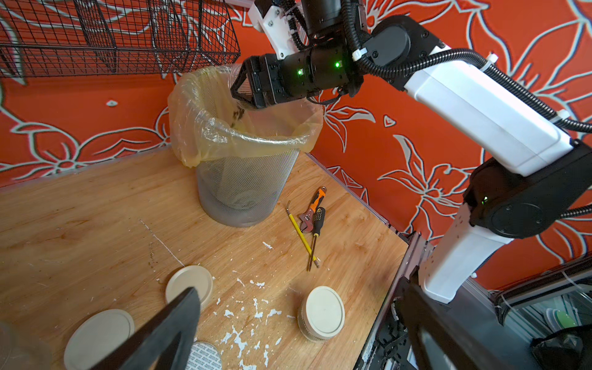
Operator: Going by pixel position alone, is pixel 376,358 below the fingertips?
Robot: Yes.
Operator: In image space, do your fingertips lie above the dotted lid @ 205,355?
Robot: Yes.
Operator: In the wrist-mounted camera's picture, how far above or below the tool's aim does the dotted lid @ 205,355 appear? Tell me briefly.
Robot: Just 31.8 cm down.
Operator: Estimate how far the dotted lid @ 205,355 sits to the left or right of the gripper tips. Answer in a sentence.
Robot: My estimate is 15.8 cm left.
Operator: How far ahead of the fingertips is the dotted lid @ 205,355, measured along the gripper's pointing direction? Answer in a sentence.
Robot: I'd say 12.3 cm.
